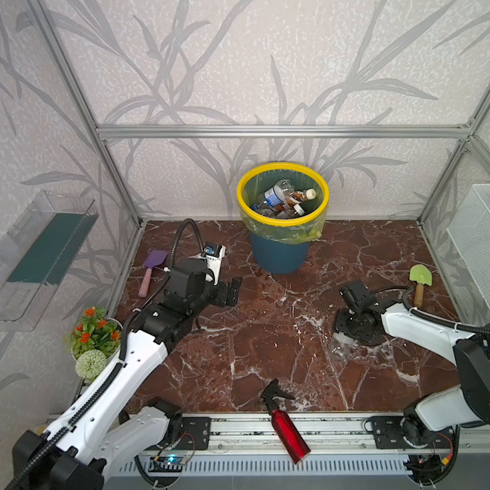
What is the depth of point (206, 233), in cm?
120.7
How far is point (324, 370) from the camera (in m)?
0.857
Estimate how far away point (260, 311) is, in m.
0.972
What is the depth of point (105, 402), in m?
0.429
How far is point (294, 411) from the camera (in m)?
0.787
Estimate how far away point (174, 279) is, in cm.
55.7
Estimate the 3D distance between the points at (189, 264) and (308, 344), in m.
0.495
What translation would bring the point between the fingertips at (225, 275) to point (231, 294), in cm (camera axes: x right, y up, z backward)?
2.6, -3.7, 8.4
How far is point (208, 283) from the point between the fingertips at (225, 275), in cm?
11.4
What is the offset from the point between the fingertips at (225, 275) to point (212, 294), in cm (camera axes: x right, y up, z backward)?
-1.1, -3.2, 11.8
